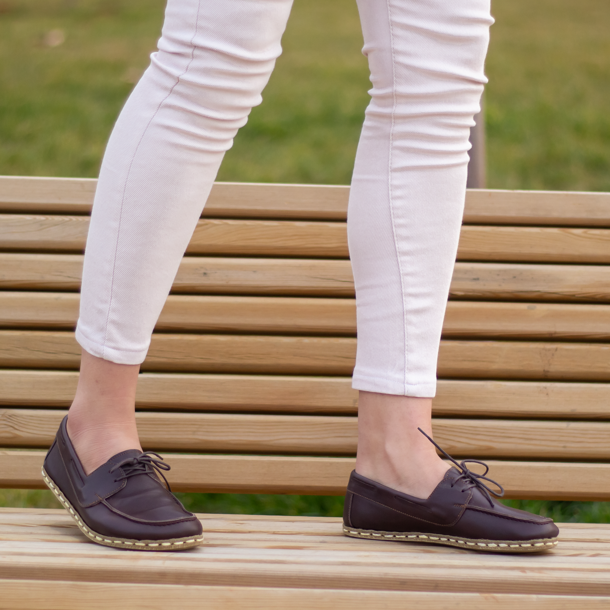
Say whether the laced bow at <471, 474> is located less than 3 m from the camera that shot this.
Yes
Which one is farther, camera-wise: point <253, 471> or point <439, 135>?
Point <253, 471>
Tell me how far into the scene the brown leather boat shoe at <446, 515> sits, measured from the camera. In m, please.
Approximately 1.22 m
